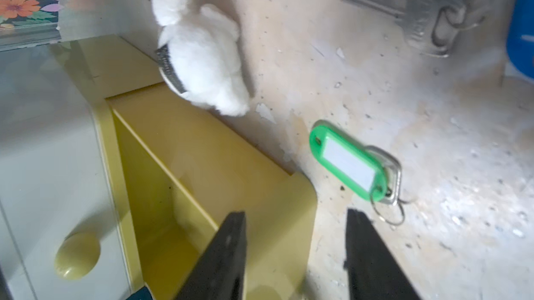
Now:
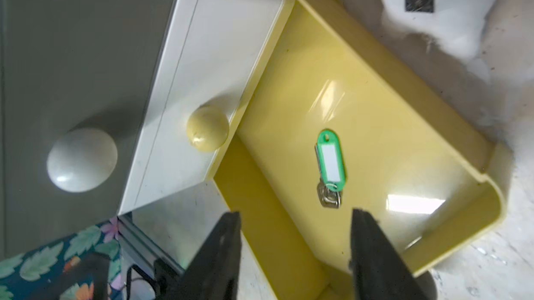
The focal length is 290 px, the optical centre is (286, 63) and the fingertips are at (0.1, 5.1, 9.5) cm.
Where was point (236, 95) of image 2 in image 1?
[106, 210]
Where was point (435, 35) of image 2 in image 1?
[206, 104]
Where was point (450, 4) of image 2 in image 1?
[190, 81]
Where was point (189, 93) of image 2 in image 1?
[42, 235]
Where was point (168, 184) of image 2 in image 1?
out of view
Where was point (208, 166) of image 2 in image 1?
[129, 275]
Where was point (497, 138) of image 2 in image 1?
[296, 170]
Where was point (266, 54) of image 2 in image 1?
[114, 165]
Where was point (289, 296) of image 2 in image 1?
out of view
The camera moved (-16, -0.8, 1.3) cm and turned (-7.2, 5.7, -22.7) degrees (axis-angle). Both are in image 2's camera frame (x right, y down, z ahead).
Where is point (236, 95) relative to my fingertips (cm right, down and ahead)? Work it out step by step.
Same point in image 1: (106, 210)
Lens distortion: small
Without the rotation = (106, 210) rotated by (7.2, -5.7, 22.7) degrees = (33, 89)
Parallax in x = 33 − 236 = -203 px
Pixels from centre = 33 − 286 = -253 px
Depth = (focal length × move right − pixels from centre × move ahead) ÷ parallax = (290 × (-16) − (-253) × 1.3) ÷ (-203) = (-4640 − (-328.9)) ÷ (-203) = -4311.1 ÷ (-203) = 21.2 cm
Right of the camera ≈ -3.7 cm
Down from the camera ≈ 2.1 cm
Offset = (right, down, depth) − fingertips = (-3.7, 2.1, 21.2) − (0.1, 5.1, 9.5) = (-3.8, -3.0, 11.7) cm
If I closed now, would that point be between the fingertips? no
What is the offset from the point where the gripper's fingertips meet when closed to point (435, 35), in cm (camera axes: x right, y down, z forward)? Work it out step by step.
Same point in image 1: (206, 104)
Lens distortion: small
Without the rotation = (206, 104) rotated by (7.2, -5.7, 22.7) degrees = (172, 28)
Parallax in x = 172 − 435 = -263 px
Pixels from centre = 172 − 286 = -114 px
Depth = (focal length × move right − pixels from centre × move ahead) ÷ parallax = (290 × (-16) − (-114) × 1.3) ÷ (-263) = (-4640 − (-148.2)) ÷ (-263) = -4491.8 ÷ (-263) = 17.1 cm
Right of the camera = (x − centre x) × depth ÷ focal length = (435 − 286) × 17.1 ÷ 290 = 8.8 cm
Down from the camera = (y − centre y) × depth ÷ focal length = (35 − 63) × 17.1 ÷ 290 = -1.7 cm
Offset = (right, down, depth) − fingertips = (8.8, -1.7, 17.1) − (0.1, 5.1, 9.5) = (8.7, -6.8, 7.6) cm
If I closed now, would that point be between the fingertips? no
